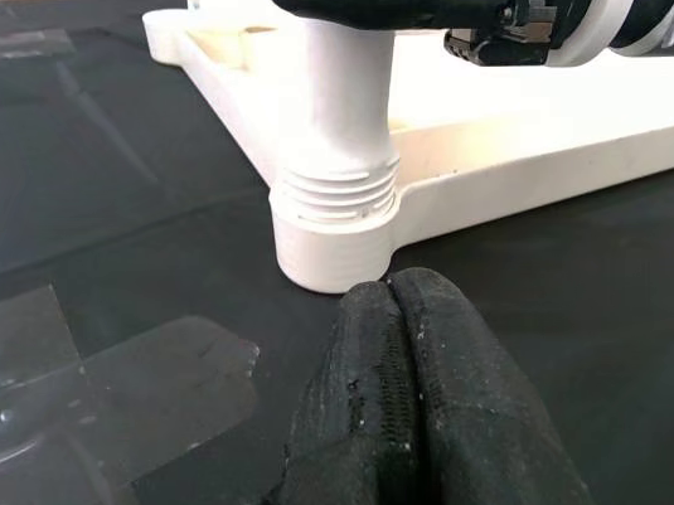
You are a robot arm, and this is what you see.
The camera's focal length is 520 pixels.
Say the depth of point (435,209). About 202 millimetres.
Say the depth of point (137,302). About 177 millimetres.
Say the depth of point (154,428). About 138 millimetres.
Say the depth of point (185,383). About 150 millimetres.
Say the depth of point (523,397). About 62 millimetres.
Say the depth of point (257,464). About 130 millimetres.
